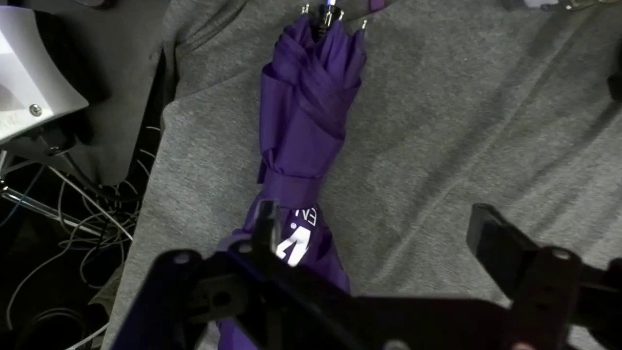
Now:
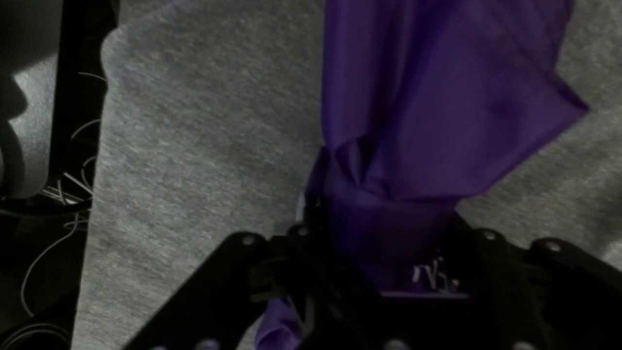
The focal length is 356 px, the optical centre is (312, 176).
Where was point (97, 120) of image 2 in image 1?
[156, 146]
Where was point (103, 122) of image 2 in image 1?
[160, 145]
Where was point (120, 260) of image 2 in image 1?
[158, 223]
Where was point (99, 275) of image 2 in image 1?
[144, 233]
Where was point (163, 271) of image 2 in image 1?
[181, 230]
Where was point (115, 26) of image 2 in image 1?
[173, 100]
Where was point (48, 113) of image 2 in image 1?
[132, 139]
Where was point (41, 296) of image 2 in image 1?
[26, 315]
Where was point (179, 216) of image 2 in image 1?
[193, 196]
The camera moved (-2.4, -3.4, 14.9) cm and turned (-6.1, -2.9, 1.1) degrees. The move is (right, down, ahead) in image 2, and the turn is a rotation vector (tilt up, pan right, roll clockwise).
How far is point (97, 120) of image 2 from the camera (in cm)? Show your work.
In image 1: (156, 146)
Lens distortion: small
Corrected for the turn = (156, 146) rotated by (6.1, 2.9, -1.1) degrees = (174, 111)
Shift in x = 174 - 97 = 77 px
Pixels from centre = 174 - 312 = -138 px
Depth = (focal length · move right - pixels from centre · move ahead) / shift = (356 · (-2.4) - (-138) · 14.9) / 77 = (-854.4 - (-2056.2)) / 77 = 1201.8 / 77 = 15.6 cm
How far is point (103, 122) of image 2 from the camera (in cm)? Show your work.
In image 1: (160, 145)
Lens distortion: small
Corrected for the turn = (160, 145) rotated by (6.1, 2.9, -1.1) degrees = (178, 110)
Shift in x = 178 - 103 = 75 px
Pixels from centre = 178 - 312 = -134 px
Depth = (focal length · move right - pixels from centre · move ahead) / shift = (356 · (-2.4) - (-134) · 14.9) / 75 = (-854.4 - (-1996.6)) / 75 = 1142.2 / 75 = 15.2 cm
